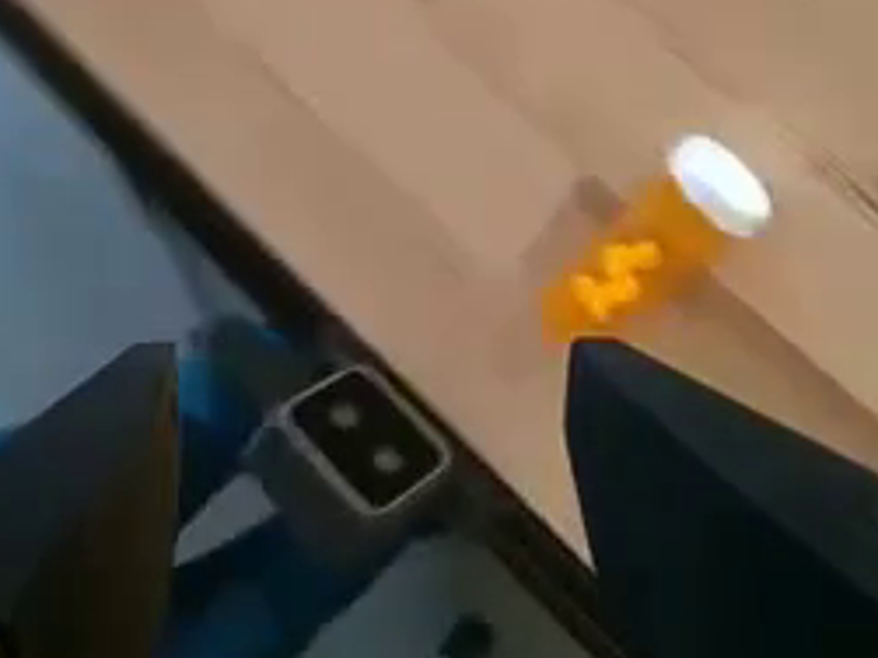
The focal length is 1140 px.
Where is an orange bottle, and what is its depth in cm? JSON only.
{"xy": [669, 243], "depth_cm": 29.2}
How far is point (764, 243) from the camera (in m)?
0.287
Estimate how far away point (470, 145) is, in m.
0.331
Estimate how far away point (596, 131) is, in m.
0.308
